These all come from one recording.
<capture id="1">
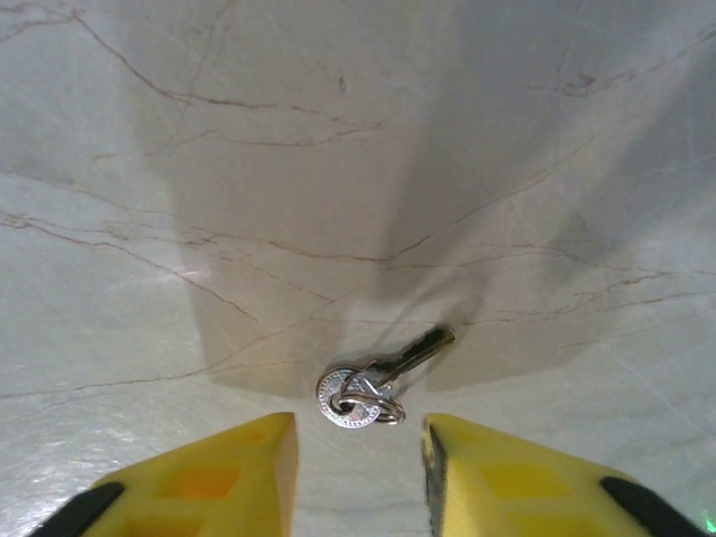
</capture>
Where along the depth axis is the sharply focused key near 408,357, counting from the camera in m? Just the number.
0.094

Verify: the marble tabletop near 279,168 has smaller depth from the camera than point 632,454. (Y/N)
Y

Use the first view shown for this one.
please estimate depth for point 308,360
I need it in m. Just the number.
0.095

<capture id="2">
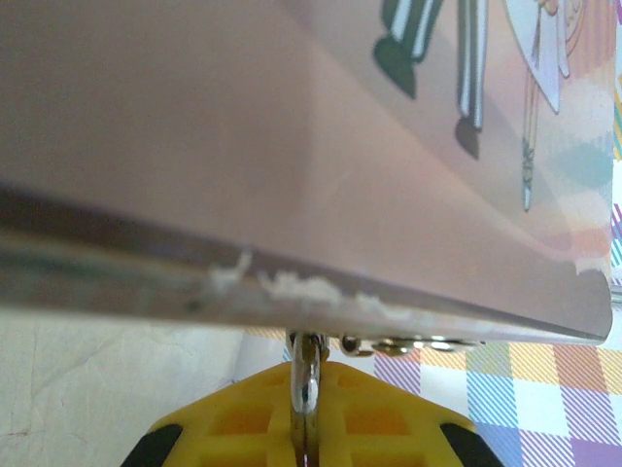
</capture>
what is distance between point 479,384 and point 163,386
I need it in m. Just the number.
0.607

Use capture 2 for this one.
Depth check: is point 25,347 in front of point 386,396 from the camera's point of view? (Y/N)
N

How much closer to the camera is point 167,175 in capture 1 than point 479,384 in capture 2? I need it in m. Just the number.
0.636

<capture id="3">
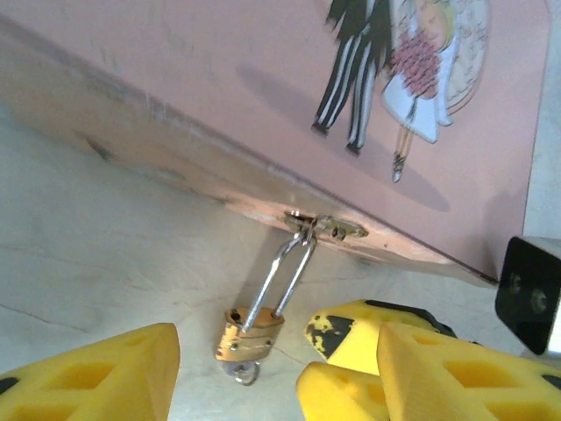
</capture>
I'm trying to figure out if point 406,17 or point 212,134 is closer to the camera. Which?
point 212,134

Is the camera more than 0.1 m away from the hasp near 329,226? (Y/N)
Y

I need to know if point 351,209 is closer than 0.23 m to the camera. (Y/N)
Y

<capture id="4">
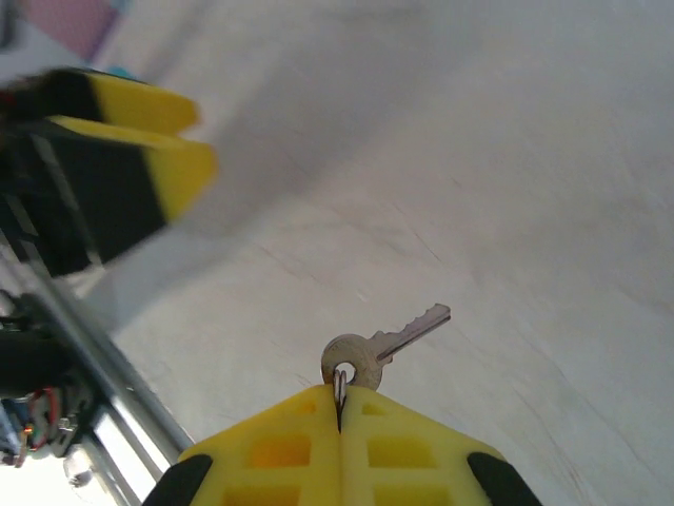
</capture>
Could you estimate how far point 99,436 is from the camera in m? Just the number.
0.357

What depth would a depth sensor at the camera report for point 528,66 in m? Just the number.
0.261

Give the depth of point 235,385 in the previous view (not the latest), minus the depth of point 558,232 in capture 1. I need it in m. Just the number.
0.100

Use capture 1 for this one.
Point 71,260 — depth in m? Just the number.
0.082

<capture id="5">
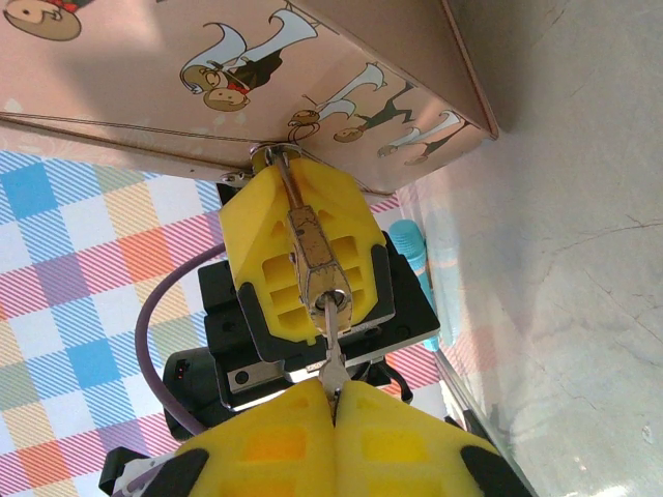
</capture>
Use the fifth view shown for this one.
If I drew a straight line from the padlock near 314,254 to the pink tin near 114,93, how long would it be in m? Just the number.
0.066

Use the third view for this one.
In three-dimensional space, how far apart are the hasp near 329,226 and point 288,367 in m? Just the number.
0.113

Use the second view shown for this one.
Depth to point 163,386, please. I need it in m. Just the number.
0.334

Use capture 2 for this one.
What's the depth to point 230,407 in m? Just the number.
0.069

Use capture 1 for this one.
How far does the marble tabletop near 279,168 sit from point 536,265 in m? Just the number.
0.052

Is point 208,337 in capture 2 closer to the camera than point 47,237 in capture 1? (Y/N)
N

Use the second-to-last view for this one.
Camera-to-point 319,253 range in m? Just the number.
0.299

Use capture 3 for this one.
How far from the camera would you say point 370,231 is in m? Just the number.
0.125

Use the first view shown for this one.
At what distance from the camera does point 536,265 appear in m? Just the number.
0.085

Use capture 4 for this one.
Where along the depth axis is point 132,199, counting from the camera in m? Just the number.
0.168

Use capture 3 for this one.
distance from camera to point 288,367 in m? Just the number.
0.202

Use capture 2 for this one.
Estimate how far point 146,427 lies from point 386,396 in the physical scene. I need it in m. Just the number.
0.306

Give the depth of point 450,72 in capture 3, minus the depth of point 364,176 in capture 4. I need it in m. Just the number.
-0.155

